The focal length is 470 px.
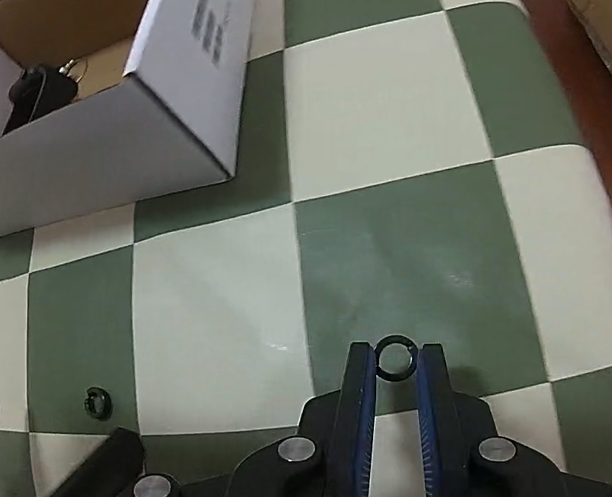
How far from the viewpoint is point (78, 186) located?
0.19 metres

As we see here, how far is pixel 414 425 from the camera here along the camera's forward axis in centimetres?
13.8

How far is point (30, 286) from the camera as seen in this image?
215 millimetres

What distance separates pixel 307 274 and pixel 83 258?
11.5 cm

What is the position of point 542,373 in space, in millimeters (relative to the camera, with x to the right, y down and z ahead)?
(72, 40, 129)

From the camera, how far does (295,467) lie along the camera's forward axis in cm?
7.2

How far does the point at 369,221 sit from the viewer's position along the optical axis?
0.16 meters

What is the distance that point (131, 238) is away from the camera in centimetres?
19.9

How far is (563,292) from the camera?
0.14 metres

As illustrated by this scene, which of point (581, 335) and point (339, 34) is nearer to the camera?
point (581, 335)

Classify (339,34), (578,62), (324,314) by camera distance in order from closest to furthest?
(324,314), (339,34), (578,62)

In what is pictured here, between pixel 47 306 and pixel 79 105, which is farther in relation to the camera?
pixel 47 306

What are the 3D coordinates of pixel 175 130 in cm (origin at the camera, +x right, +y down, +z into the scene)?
(-4.6, -4.0, 15.4)

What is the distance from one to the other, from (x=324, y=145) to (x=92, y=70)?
0.562 ft

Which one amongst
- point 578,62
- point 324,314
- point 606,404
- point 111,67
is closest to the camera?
point 606,404

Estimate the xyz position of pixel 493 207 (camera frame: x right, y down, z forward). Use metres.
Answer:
(0.064, -0.014, 0.151)

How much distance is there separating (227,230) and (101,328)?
72 millimetres

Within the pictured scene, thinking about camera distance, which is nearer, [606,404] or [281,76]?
[606,404]

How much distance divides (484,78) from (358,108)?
0.05 m

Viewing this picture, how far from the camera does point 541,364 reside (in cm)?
13.0

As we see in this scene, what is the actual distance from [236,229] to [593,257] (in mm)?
130

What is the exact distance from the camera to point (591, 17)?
1.719 ft

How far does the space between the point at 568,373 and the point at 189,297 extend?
0.14 meters
